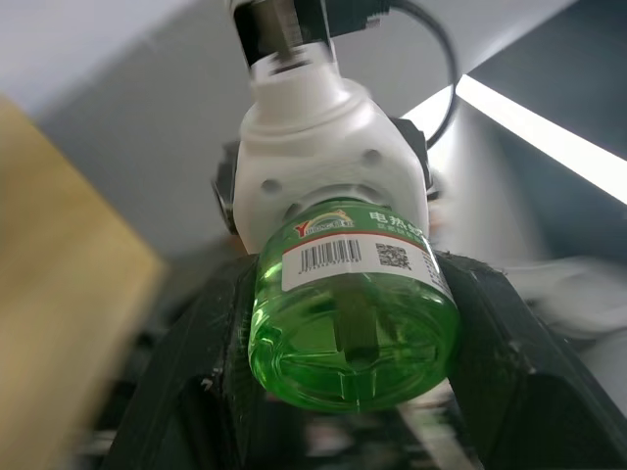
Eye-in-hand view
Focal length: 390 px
Point (295, 132) has a depth from the camera of 0.095m.
Point (385, 314) appears at a camera distance of 0.068m.
Between point (364, 119) and point (472, 313), the lens is nearest to point (472, 313).
The distance of point (386, 353) from point (295, 132) is about 0.055m.
Depth-wise, of point (252, 144) and point (386, 353), the nearer is point (386, 353).
Point (310, 108) is at a depth of 0.094m.
